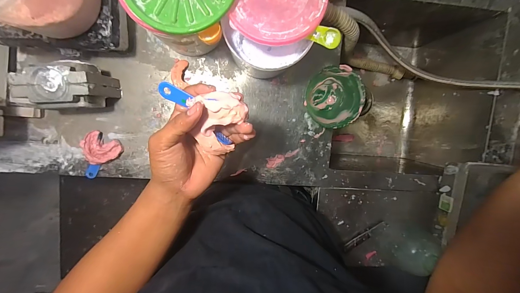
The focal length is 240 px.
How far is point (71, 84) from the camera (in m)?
0.42
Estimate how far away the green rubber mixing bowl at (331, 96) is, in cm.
51.4
